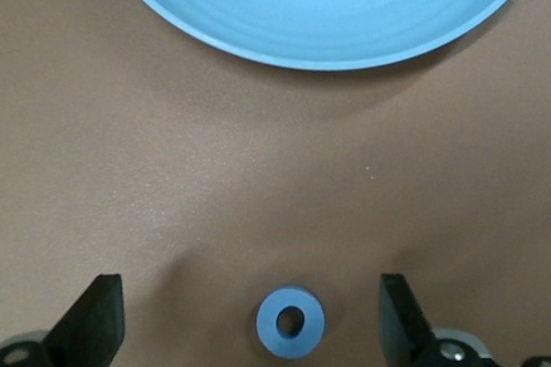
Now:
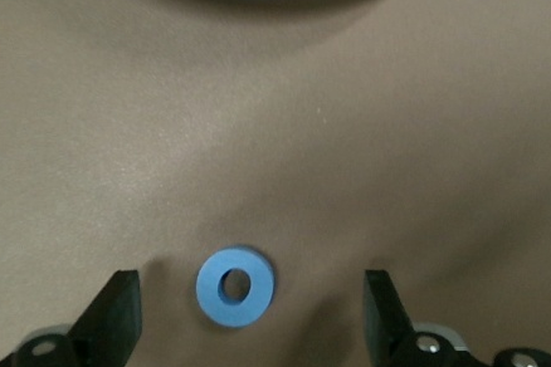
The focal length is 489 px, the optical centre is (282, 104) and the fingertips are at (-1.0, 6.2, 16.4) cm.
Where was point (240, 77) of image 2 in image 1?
[299, 134]
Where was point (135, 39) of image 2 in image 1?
[207, 96]
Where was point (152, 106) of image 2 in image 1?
[218, 154]
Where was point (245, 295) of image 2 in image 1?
[299, 329]
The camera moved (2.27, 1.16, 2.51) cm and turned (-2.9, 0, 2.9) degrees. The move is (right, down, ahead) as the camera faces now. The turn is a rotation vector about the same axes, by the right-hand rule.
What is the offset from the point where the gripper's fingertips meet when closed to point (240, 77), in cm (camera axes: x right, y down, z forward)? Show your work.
In image 1: (299, 134)
Lens distortion: small
With the camera's turn undone = (299, 134) rotated by (2.9, 0, -2.9) degrees = (300, 108)
Parallax in x = 300 - 240 = 60 px
Pixels from centre = 300 - 282 = 18 px
Depth = (focal length * move right - pixels from centre * move ahead) / parallax = (489 * 2.27 - 18 * 2.51) / 60 = (1110.03 - 45.18) / 60 = 1064.85 / 60 = 17.7 cm
Right of the camera = (x - centre x) * depth / focal length = (240 - 282) * 17.7 / 489 = -1.5 cm
Down from the camera = (y - centre y) * depth / focal length = (77 - 104) * 17.7 / 489 = -1.0 cm
Offset = (right, down, depth) - fingertips = (-1.5, -1.0, 17.7) - (-1.0, 6.2, 16.4) = (-0.5, -7.2, 1.3) cm
Is that point where the fingertips would close? no
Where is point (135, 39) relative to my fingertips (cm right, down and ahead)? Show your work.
In image 1: (207, 96)
Lens distortion: small
With the camera's turn undone = (207, 96) rotated by (2.9, 0, -2.9) degrees = (206, 75)
Parallax in x = 206 - 135 = 71 px
Pixels from centre = 206 - 282 = -76 px
Depth = (focal length * move right - pixels from centre * move ahead) / parallax = (489 * 2.27 - (-76) * 2.51) / 71 = (1110.03 - (-190.76)) / 71 = 1300.79 / 71 = 18.3 cm
Right of the camera = (x - centre x) * depth / focal length = (135 - 282) * 18.3 / 489 = -5.5 cm
Down from the camera = (y - centre y) * depth / focal length = (39 - 104) * 18.3 / 489 = -2.4 cm
Offset = (right, down, depth) - fingertips = (-5.5, -2.4, 18.3) - (-1.0, 6.2, 16.4) = (-4.5, -8.6, 1.9) cm
Is that point where the fingertips would close? no
